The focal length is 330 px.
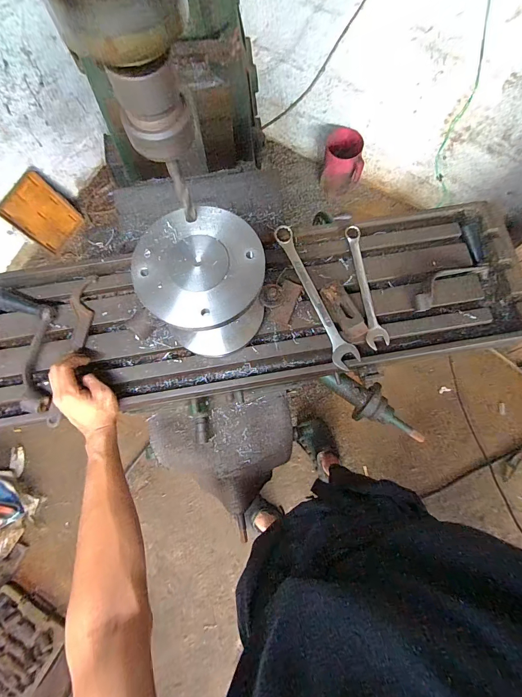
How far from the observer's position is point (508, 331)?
0.57 m

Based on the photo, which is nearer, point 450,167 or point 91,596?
point 91,596

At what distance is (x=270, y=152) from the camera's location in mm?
1719

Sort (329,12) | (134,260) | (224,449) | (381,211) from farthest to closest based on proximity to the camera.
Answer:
(381,211)
(329,12)
(224,449)
(134,260)

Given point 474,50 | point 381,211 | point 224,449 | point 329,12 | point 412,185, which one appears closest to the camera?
point 224,449

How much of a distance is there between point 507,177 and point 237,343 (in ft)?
4.78

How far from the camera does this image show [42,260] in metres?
1.56

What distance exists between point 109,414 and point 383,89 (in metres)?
1.51

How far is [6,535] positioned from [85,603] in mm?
1305

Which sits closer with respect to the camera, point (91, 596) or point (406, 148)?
point (91, 596)

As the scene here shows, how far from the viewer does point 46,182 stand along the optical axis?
1461 millimetres

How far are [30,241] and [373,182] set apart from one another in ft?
5.37

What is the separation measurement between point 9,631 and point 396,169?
2428mm

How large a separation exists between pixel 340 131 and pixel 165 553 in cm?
189.8

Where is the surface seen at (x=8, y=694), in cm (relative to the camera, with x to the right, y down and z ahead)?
(-89.8, 123.1, 117.5)

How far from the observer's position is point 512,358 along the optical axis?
1.45 m

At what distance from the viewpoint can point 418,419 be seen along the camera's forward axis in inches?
60.21

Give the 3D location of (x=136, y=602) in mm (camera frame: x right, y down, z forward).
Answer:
(-126, 259, 336)

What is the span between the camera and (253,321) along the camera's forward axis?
1.772 ft

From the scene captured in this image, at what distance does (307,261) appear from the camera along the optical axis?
23.60 inches

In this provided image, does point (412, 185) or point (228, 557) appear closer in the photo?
point (228, 557)

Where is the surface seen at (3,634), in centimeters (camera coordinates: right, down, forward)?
(-93.3, 103.6, 119.5)

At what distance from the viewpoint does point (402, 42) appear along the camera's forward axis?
1.11 m
